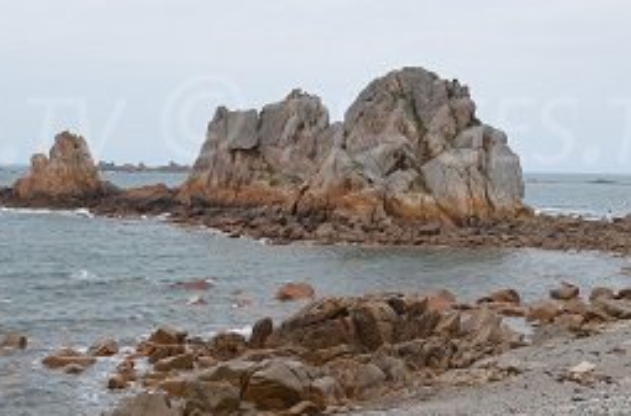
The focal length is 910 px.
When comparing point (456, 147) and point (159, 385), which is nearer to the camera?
point (159, 385)

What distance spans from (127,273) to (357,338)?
21987 mm

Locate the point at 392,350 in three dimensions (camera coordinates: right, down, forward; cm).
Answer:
(201, 376, 2426)

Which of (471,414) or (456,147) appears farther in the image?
(456,147)

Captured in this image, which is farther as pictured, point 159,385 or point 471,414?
point 159,385

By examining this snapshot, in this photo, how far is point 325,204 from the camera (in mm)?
71019

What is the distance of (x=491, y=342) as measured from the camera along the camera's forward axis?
2564 centimetres

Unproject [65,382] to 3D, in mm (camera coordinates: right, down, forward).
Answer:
(-6547, 4563, 23629)

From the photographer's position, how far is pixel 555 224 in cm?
6987

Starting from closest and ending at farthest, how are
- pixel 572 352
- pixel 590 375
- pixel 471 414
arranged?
1. pixel 471 414
2. pixel 590 375
3. pixel 572 352

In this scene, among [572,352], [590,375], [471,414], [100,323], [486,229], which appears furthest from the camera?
[486,229]

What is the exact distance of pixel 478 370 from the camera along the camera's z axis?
875 inches

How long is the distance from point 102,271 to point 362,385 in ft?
91.0

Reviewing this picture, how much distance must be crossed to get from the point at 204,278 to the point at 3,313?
38.8 ft

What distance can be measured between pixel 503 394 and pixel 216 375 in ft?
21.6

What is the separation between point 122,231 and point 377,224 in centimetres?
2018

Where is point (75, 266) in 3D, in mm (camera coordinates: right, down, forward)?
(-12902, 3128, 48298)

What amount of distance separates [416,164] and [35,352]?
49666 millimetres

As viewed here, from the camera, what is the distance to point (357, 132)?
76306mm

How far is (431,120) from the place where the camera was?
76741 mm

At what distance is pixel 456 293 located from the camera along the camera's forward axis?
38.3m

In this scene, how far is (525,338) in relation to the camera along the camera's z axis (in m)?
26.8

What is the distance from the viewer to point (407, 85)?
79.2 meters
